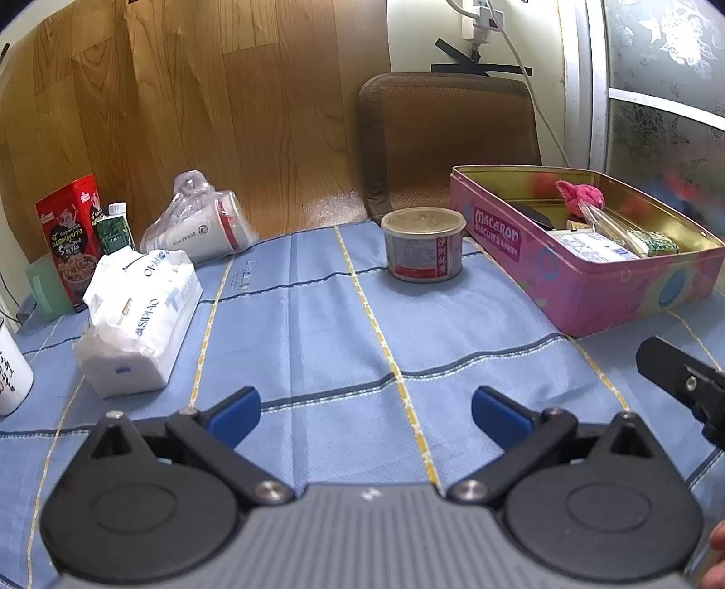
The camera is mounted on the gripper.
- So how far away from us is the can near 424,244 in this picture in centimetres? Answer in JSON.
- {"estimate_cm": 30.5}
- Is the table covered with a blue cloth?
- Yes, a blue cloth covers the table.
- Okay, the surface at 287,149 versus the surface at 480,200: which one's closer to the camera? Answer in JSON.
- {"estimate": "surface at 480,200"}
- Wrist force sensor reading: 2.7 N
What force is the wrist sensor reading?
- The wrist sensor is reading 2.7 N.
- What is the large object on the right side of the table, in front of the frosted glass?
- An open pink box with a gold inside
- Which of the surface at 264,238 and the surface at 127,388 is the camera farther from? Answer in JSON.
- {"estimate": "surface at 264,238"}
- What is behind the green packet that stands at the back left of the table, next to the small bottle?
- The packet next to the small bottle is red, not green, and a wooden panel is behind it.
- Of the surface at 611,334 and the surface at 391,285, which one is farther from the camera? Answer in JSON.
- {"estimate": "surface at 391,285"}
